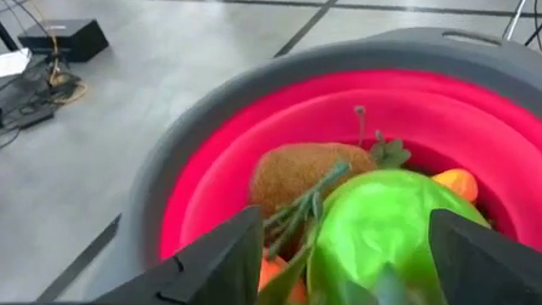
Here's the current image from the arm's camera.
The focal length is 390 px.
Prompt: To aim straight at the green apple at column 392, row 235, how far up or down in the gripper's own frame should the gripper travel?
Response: down: 1.6 cm

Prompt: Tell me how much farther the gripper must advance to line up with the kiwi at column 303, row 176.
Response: about 8.1 cm

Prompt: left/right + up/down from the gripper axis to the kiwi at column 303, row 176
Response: left: 1.5 cm, then down: 2.0 cm

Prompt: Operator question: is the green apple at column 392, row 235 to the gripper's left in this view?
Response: nope

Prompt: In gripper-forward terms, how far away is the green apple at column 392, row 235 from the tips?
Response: about 2.0 cm

